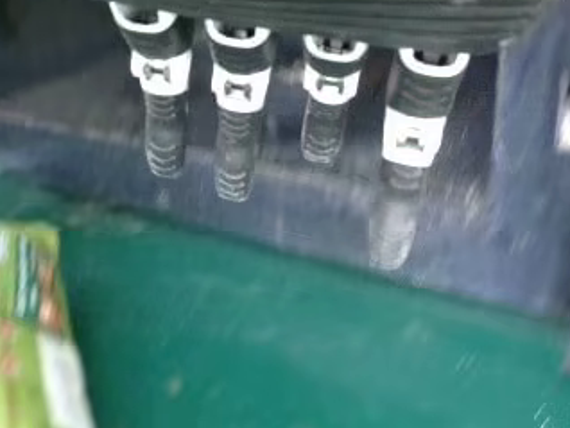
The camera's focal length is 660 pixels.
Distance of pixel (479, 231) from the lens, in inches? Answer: 9.6 in
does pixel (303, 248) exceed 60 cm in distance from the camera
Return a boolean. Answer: false
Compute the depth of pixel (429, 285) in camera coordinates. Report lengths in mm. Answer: 266 mm
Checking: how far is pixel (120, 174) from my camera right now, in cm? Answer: 32.6 cm
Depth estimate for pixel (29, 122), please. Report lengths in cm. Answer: 35.0 cm
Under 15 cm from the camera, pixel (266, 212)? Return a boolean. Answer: false
